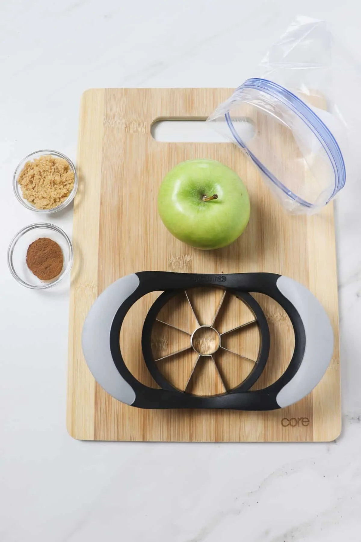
what is distance of the green apple to the camera
[inches] No need to be exact.
22 inches
depth of the small glass bowl at [22, 250]
[inches] No need to be exact.
24 inches
What's the camera's distance to the blue zipper seal, in inches? No need to be exact.
22 inches
How far away does the apple slicer sit from the point where this was shot, in inches? No need to be exact.
23 inches
The gray rubber grip at [101, 338]: less than 50 inches from camera? Reply YES or NO.
YES
